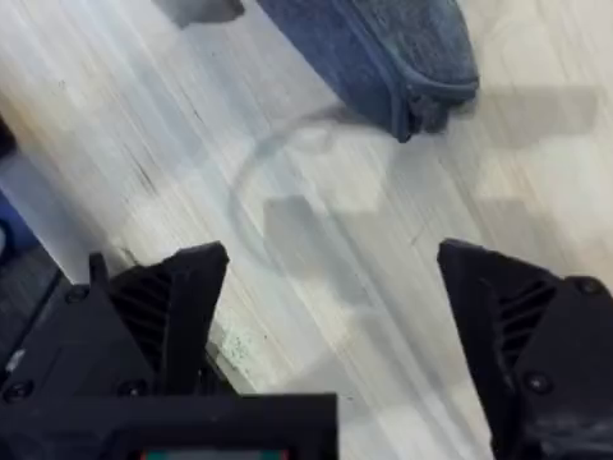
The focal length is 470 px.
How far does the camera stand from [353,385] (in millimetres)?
390

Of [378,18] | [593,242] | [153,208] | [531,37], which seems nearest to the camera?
[378,18]

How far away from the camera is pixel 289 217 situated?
0.351 meters

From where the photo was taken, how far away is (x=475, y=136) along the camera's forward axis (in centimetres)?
31.0

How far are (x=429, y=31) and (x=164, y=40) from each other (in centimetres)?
18.4

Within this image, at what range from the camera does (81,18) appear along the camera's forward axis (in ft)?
1.073

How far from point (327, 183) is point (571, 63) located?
0.176 m

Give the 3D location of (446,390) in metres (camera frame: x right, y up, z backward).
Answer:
(0.114, -0.131, -0.378)

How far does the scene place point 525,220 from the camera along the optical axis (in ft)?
1.058

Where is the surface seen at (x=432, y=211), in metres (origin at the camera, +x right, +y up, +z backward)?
(0.090, 0.013, -0.331)

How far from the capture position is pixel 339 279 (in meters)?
0.360

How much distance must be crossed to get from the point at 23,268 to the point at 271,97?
1.394 m

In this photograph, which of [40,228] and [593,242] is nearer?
[593,242]

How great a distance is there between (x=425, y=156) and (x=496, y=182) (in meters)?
0.052

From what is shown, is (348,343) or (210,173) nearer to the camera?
(210,173)

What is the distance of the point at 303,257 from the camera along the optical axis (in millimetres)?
359

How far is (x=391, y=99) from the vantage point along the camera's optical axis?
0.251 metres

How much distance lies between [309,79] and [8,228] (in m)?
1.382

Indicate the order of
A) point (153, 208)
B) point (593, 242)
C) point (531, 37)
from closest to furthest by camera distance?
1. point (531, 37)
2. point (593, 242)
3. point (153, 208)

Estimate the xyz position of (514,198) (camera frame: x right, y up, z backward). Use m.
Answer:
(0.145, 0.022, -0.319)

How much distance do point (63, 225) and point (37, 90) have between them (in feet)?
0.342

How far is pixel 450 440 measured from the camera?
0.393m
